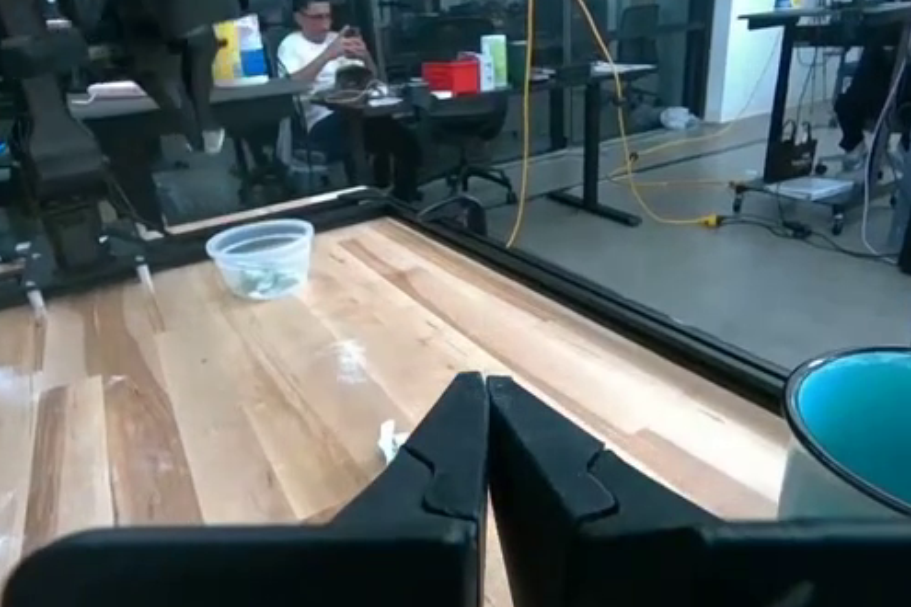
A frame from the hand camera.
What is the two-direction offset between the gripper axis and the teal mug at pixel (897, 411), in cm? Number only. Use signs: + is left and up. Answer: (-16.7, -6.7)
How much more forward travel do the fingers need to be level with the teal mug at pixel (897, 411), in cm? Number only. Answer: 10.1
